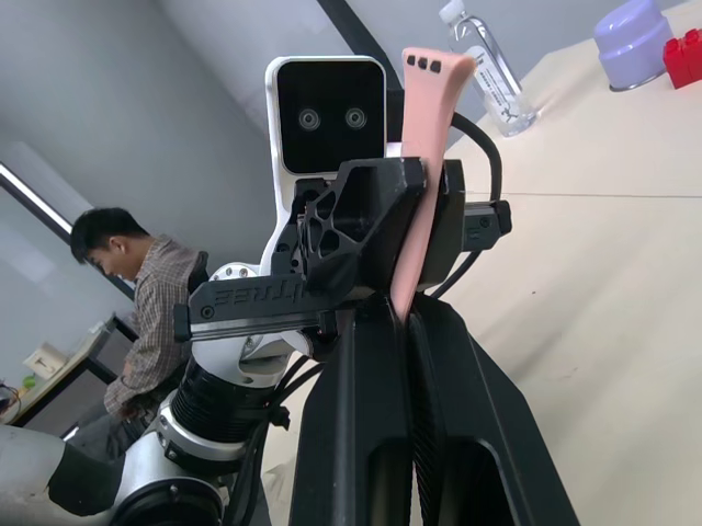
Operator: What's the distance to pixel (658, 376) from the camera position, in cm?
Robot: 22.4
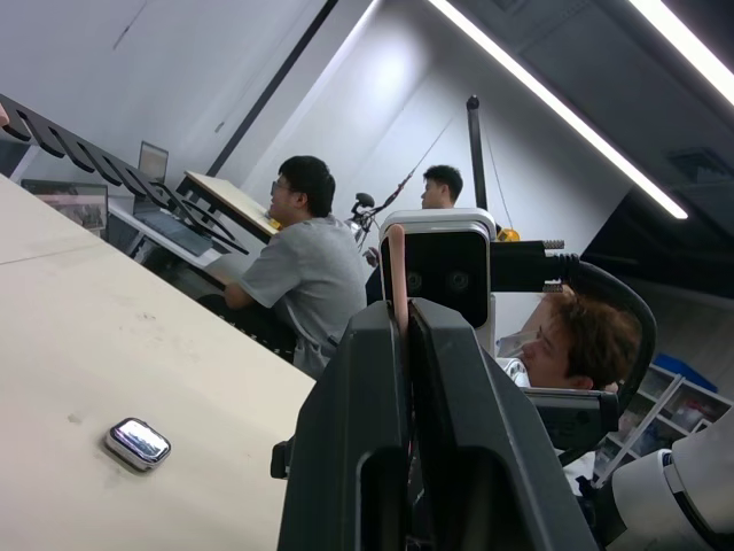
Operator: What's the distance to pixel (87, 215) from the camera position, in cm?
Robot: 87.6
